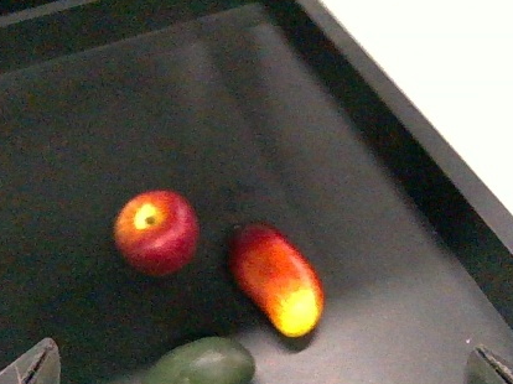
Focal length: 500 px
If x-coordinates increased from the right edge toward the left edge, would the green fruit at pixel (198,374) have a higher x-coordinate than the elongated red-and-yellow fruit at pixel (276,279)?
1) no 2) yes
2)
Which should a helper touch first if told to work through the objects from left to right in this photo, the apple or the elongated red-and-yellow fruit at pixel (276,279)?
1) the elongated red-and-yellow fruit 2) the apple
2)
